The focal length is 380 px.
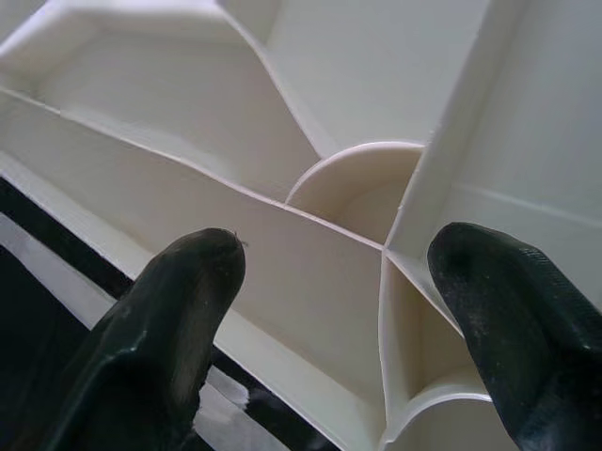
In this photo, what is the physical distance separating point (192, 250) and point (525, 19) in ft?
0.43

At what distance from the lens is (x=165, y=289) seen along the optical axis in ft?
0.22

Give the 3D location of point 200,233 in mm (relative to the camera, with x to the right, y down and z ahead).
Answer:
(-26, 2, 93)

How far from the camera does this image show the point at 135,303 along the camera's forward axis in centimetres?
6.3

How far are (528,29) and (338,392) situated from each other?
0.493 feet

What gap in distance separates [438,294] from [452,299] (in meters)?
0.02

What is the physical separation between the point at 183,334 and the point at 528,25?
141 millimetres

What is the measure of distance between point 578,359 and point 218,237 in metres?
0.07

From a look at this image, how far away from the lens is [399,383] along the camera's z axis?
0.372ft

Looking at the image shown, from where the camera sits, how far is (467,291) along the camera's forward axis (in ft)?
0.28

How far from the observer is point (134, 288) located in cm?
6.6

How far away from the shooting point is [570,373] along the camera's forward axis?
0.06 m

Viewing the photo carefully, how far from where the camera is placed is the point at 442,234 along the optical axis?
0.10m

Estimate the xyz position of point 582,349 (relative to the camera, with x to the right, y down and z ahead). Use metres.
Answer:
(0.041, 0.018, 0.056)

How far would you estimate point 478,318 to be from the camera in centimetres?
8.1

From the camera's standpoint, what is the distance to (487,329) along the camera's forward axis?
77mm

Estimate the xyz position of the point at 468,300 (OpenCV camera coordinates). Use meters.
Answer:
(0.036, 0.017, 0.084)
